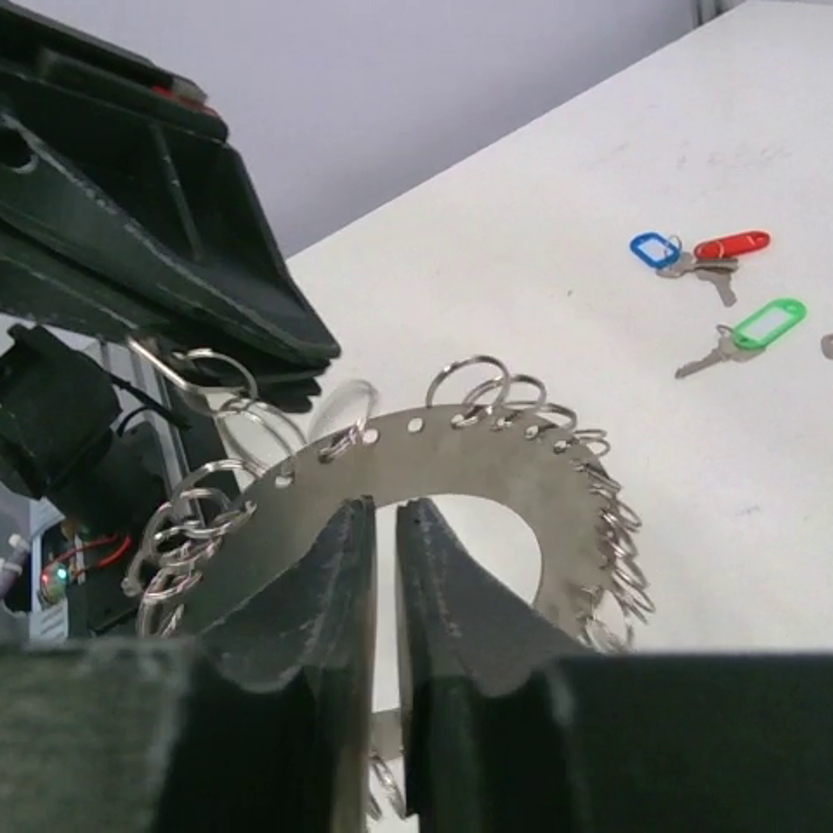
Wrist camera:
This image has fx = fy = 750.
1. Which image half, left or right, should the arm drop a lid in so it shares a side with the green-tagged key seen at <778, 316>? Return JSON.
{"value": "right"}
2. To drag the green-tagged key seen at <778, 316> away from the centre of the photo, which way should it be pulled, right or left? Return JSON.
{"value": "right"}
